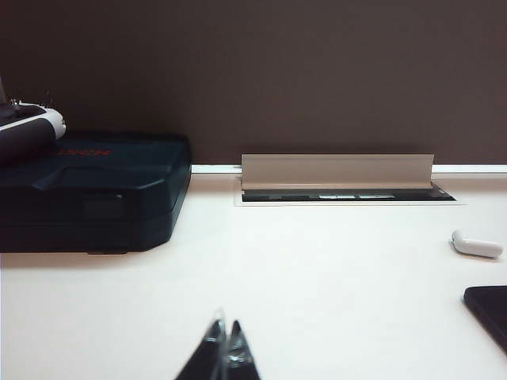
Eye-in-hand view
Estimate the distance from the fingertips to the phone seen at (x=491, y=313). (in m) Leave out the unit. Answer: 0.36
